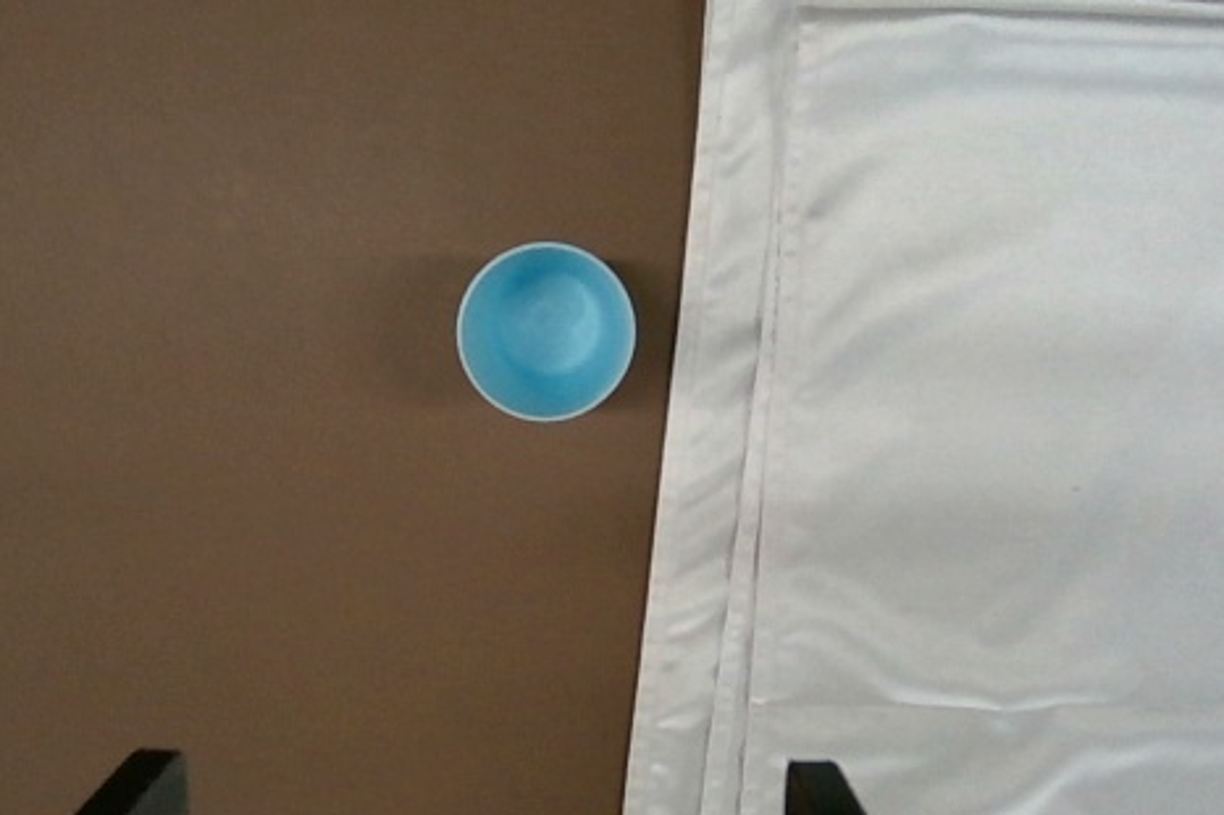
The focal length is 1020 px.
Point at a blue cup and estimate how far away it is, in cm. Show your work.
Pixel: (547, 324)
Edge pixels: (546, 243), (546, 419)
Span in the image = 419 - 243 = 176 px
Real span ≈ 8.1 cm
Depth = focal length * real span / span in the image = 1020 * 8.1 / 176 = 46.9 cm
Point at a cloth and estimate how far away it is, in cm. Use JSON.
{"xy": [1020, 527], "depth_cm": 52.8}
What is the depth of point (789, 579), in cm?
53.4
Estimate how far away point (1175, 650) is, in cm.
53.6
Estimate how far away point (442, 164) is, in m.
0.510
